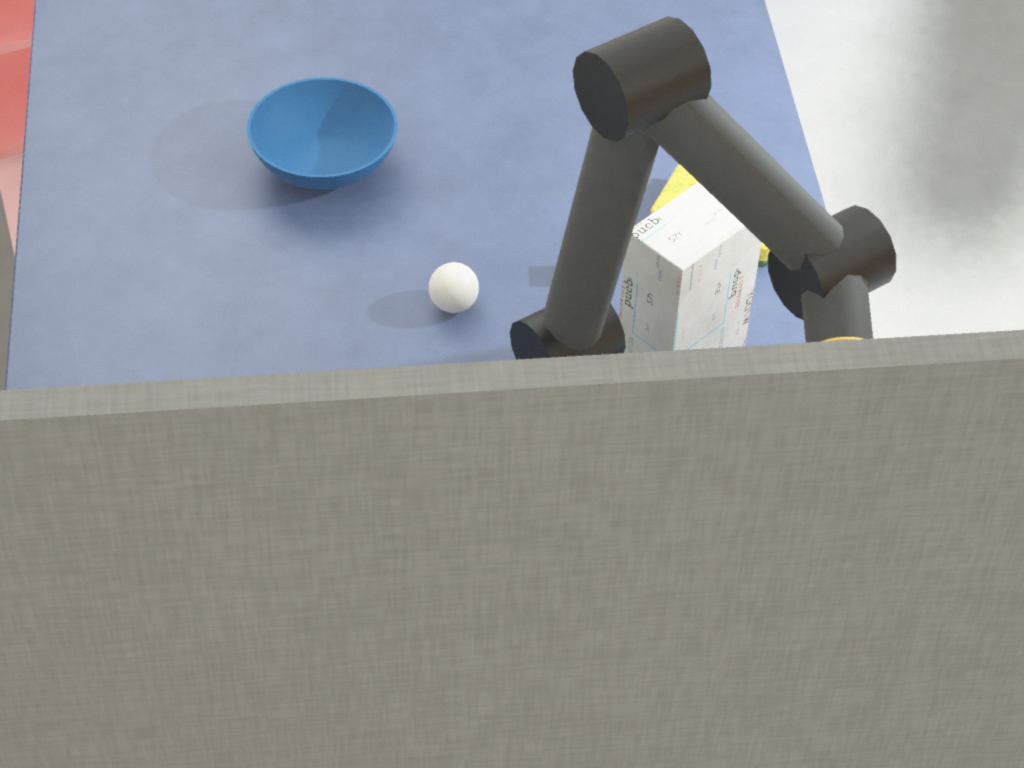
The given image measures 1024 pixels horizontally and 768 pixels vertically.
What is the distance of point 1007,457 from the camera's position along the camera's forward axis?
1.135 m

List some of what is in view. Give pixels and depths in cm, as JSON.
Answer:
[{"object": "bowl", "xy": [322, 132], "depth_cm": 192.8}]

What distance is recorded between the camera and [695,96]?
4.381ft

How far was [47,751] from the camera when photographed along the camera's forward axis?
125.3 centimetres

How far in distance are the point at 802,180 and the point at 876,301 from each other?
797mm

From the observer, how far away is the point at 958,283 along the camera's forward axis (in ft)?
8.860

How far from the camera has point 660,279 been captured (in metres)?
1.622

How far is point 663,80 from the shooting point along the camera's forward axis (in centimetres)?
131.4

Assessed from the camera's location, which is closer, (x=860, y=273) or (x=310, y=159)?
(x=860, y=273)

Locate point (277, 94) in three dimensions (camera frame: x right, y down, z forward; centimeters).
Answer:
(-21.5, -26.6, 190.7)

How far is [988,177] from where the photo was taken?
9.311 feet

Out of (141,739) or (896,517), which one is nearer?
(896,517)

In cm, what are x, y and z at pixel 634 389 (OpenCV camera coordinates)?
(6.2, 0.3, 106.0)

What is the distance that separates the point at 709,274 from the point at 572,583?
19.97 inches

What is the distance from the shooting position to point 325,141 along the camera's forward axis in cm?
192.1

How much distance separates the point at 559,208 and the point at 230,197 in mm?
297

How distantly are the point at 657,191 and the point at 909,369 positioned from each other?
33.17 inches

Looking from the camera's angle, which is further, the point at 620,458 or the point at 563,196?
the point at 563,196
